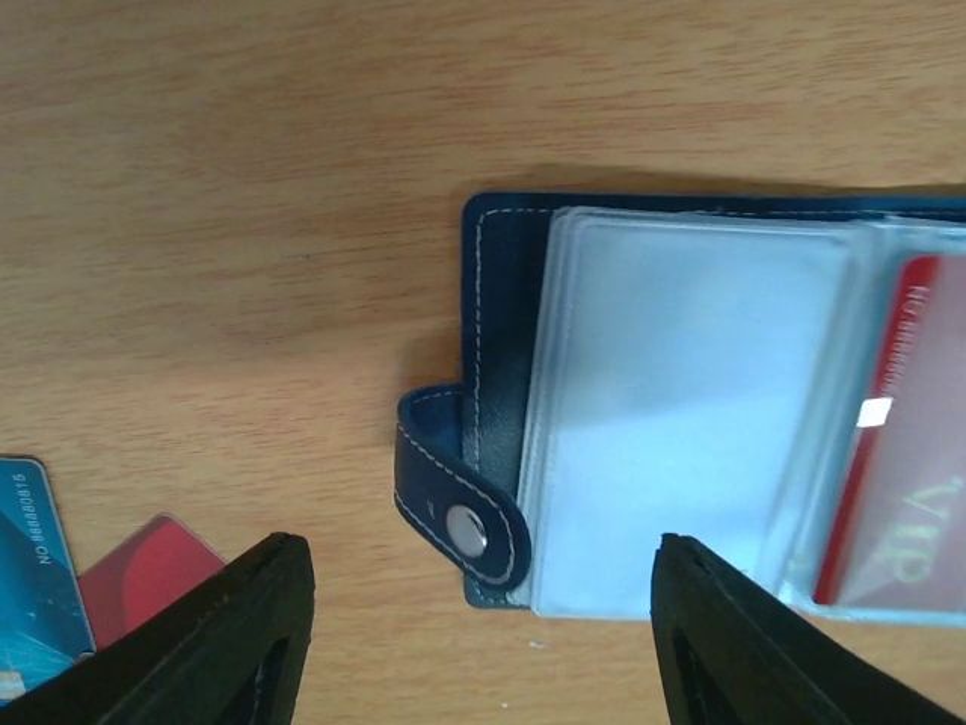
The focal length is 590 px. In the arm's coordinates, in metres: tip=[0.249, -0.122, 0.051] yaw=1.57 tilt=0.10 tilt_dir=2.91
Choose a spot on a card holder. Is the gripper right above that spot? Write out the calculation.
Card holder: at (480, 438)
Where the gripper would land: (481, 540)
Error right in the picture ≈ 0.000 m
Error up in the picture ≈ 0.003 m
Picture right, in the arm's axes = (cos(yaw), sin(yaw)) = (cos(1.57), sin(1.57)) = (0.001, 1.000)
Picture up, in the arm's axes = (-sin(yaw), cos(yaw)) = (-1.000, 0.001)
Move = error right * picture right + error up * picture up = 0.000 * (0.001, 1.000) + 0.003 * (-1.000, 0.001) = (-0.003, 0.000) m
Goal = tip + move = (0.249, -0.122) + (-0.003, 0.000) = (0.246, -0.122) m
Length of the move = sqrt((-0.003)^2 + 0.000^2) = 0.003 m
Lined up (within 0.02 m)? 0.003 < 0.02, so yes
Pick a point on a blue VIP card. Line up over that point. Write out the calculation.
Blue VIP card: at (46, 633)
Where the gripper would land: (481, 540)
Error right in the picture ≈ -0.120 m
Error up in the picture ≈ -0.063 m
Picture right, in the arm's axes = (cos(yaw), sin(yaw)) = (cos(1.57), sin(1.57)) = (0.001, 1.000)
Picture up, in the arm's axes = (-sin(yaw), cos(yaw)) = (-1.000, 0.001)
Move = error right * picture right + error up * picture up = -0.120 * (0.001, 1.000) + (-0.063) * (-1.000, 0.001) = (0.063, -0.120) m
Goal = tip + move = (0.249, -0.122) + (0.063, -0.120) = (0.312, -0.242) m
Length of the move = sqrt(0.063^2 + (-0.120)^2) = 0.136 m
Lined up to begin with (within 0.02 m)? 0.136 >= 0.02, so no
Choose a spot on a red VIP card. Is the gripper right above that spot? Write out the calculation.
Red VIP card: at (897, 542)
Where the gripper would land: (481, 540)
Error right in the picture ≈ 0.095 m
Error up in the picture ≈ -0.021 m
Picture right, in the arm's axes = (cos(yaw), sin(yaw)) = (cos(1.57), sin(1.57)) = (0.001, 1.000)
Picture up, in the arm's axes = (-sin(yaw), cos(yaw)) = (-1.000, 0.001)
Move = error right * picture right + error up * picture up = 0.095 * (0.001, 1.000) + (-0.021) * (-1.000, 0.001) = (0.021, 0.095) m
Goal = tip + move = (0.249, -0.122) + (0.021, 0.095) = (0.270, -0.027) m
Length of the move = sqrt(0.021^2 + 0.095^2) = 0.097 m
Lined up (within 0.02 m)? 0.097 >= 0.02, so no
